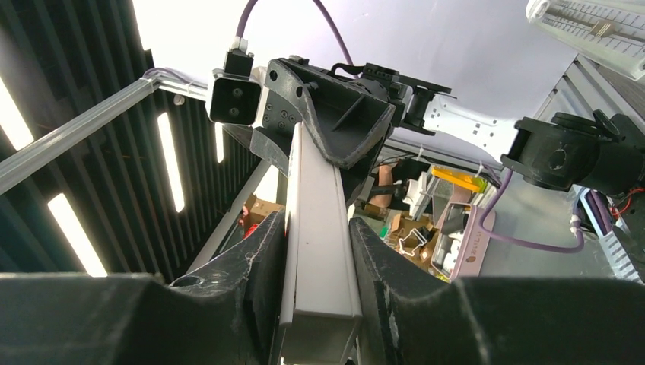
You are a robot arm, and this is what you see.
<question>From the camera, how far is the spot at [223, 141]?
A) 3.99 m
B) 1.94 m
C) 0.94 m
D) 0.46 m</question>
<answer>A</answer>
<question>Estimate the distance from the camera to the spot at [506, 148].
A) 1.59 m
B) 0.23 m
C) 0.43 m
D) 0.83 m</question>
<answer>C</answer>
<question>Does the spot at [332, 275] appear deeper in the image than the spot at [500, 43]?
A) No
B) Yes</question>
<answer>A</answer>
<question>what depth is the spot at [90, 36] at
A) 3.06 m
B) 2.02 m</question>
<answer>B</answer>
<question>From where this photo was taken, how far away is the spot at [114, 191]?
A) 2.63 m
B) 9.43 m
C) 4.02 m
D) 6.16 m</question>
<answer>A</answer>
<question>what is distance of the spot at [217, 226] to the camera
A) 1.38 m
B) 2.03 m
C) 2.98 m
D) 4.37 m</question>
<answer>D</answer>
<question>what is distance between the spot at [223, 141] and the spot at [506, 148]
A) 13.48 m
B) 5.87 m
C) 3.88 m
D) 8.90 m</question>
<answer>C</answer>
